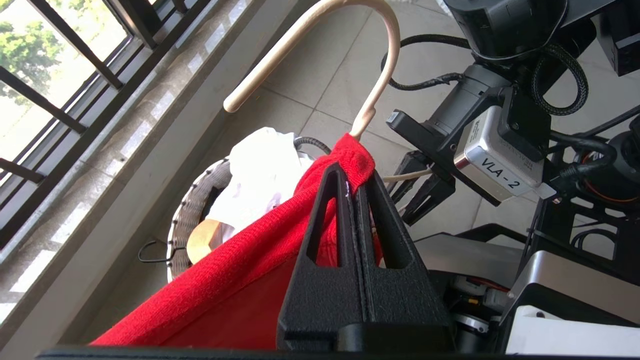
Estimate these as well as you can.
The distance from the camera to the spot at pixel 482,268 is 67 centimeters.
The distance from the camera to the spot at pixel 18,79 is 57 centimeters.
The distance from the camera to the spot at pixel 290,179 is 63 centimeters.
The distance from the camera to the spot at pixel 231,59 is 96 centimeters.
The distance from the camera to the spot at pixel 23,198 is 66 centimeters.
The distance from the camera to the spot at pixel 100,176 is 74 centimeters.
